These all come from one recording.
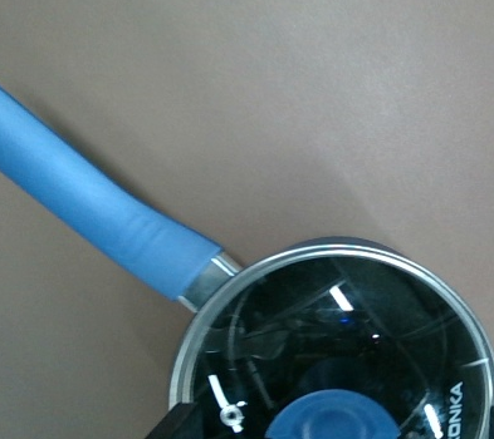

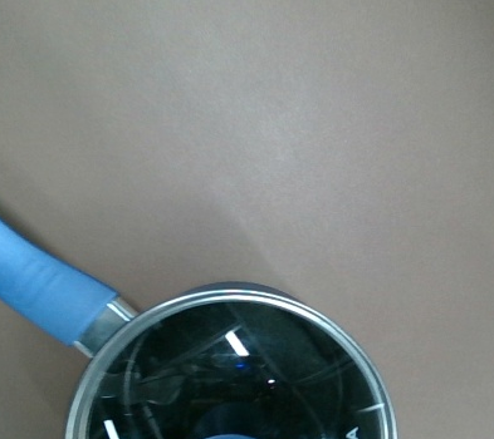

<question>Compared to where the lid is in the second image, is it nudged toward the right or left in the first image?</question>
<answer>right</answer>
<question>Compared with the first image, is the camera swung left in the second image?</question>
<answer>no</answer>
